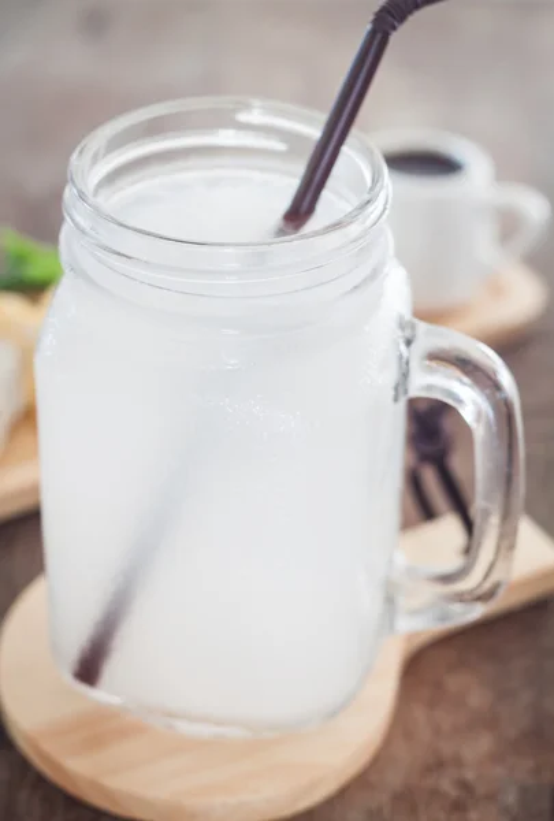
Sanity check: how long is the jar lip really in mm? 74
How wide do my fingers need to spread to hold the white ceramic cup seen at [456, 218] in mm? 57
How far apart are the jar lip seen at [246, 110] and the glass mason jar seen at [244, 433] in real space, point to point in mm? 88
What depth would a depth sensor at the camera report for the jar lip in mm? 446
